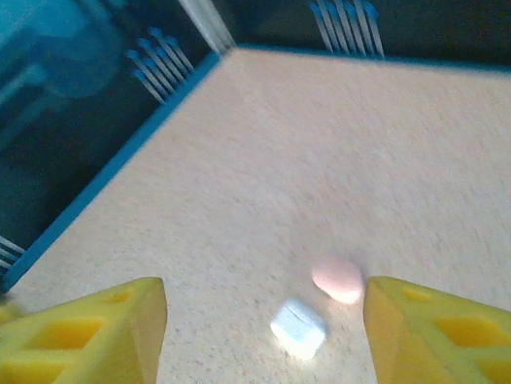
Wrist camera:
For alignment with the pinkish earbud at (338, 281), the direction of travel is right.
For alignment with the whitish earbud at (298, 328), the direction of travel is right.
The TCP, moving up or down in the tool frame to center on the whitish earbud at (298, 328), needs to go 10.4 inches down.
From where the picture was taken, the whitish earbud at (298, 328) is about 15.6 inches away.
